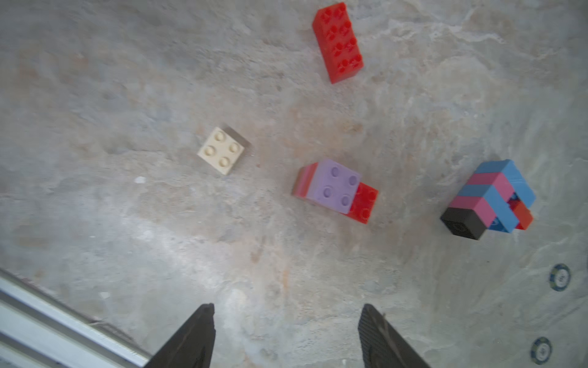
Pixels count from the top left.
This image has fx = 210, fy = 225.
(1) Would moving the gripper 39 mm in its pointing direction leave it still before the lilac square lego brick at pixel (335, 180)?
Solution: yes
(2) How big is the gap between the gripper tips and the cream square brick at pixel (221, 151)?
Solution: 150 mm from the fingertips.
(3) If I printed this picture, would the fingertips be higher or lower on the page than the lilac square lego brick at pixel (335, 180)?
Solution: The fingertips are lower in the picture.
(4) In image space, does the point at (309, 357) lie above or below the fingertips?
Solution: In the picture, the point at (309, 357) is below the fingertips.
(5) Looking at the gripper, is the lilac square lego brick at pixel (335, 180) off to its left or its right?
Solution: Right, judging by the image.
